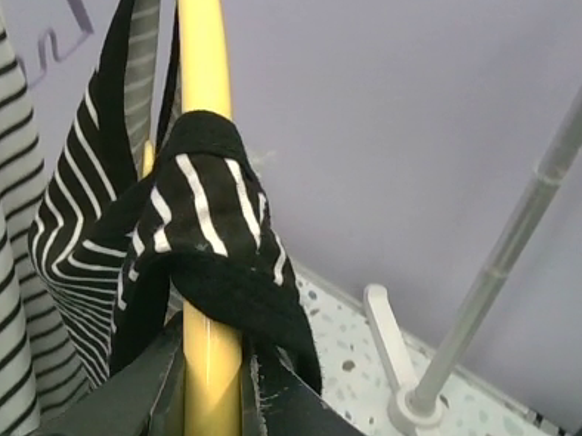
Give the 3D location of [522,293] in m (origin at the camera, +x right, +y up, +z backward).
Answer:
(0.278, -0.092, -0.712)

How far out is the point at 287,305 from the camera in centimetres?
11.2

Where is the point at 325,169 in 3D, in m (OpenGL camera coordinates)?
(0.046, 0.066, -0.793)

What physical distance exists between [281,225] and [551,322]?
1.281 ft

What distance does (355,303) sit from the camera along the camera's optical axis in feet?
2.654

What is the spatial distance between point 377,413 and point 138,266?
623 millimetres

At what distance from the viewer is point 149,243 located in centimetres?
11.5

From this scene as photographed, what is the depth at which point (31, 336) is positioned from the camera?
1.402 ft

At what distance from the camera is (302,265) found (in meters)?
0.884

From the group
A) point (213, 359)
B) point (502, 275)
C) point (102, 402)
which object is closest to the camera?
point (102, 402)

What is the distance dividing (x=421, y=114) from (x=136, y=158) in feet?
1.685

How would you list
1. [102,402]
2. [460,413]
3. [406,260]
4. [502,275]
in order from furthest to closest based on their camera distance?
[406,260] → [460,413] → [502,275] → [102,402]

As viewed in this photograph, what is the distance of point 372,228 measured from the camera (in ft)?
2.595

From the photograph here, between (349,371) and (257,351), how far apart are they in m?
0.632

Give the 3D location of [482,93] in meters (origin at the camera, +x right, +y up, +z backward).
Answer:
(0.203, 0.132, -0.632)

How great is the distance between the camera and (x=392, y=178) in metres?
0.741

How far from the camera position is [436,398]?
65.3cm

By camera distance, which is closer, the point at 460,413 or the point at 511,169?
the point at 511,169

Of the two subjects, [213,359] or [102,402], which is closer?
[102,402]

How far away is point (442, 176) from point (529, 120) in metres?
0.120

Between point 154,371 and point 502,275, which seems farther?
point 502,275

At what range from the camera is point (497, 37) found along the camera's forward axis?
599 mm

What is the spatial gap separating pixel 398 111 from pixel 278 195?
0.240 meters
